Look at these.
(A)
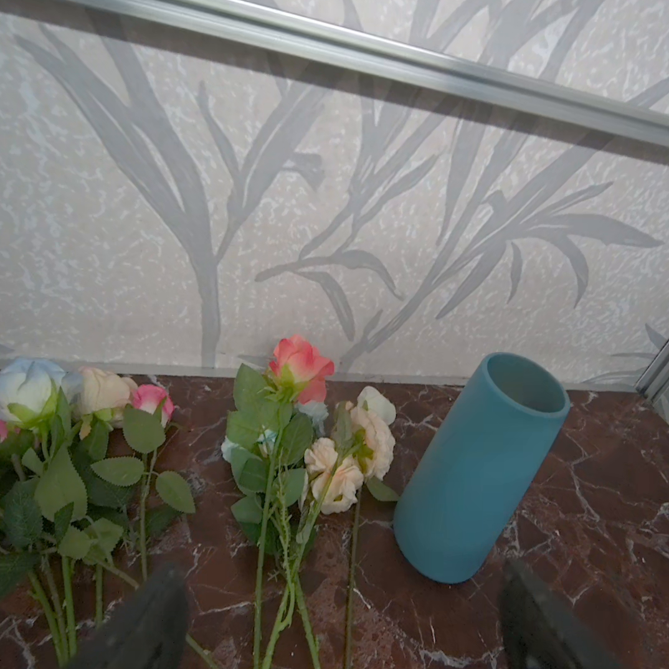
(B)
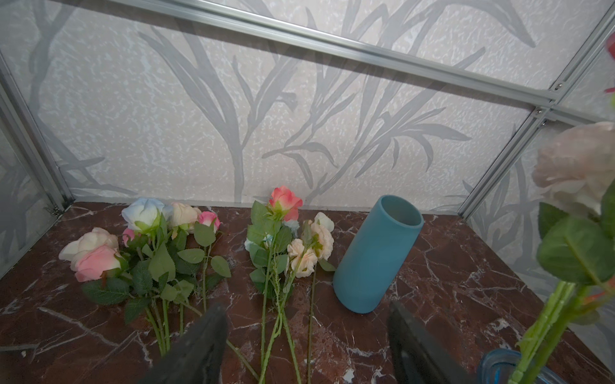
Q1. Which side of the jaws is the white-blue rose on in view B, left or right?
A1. Left.

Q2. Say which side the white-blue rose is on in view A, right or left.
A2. Left.

